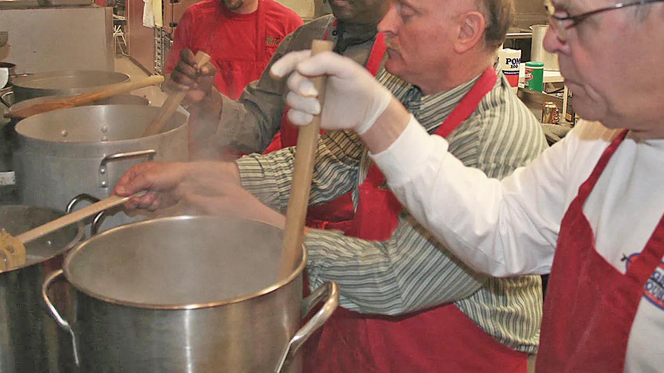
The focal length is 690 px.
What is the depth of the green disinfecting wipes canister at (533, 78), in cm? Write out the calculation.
Endpoints: (534, 61), (533, 90)
Physical span ≈ 17.1 cm
Apparent span = sqrt((534 - 533)^2 + (90 - 61)^2) = 29 px
Depth = focal length * physical span / apparent span = 690 * 17.1 / 29 = 406.9 cm
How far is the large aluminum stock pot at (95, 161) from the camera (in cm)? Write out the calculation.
Endpoints: (13, 167), (188, 144)
Physical span ≈ 37.3 cm
Apparent span = sqrt((188 - 13)^2 + (167 - 144)^2) = 177 px
Depth = focal length * physical span / apparent span = 690 * 37.3 / 177 = 145.4 cm
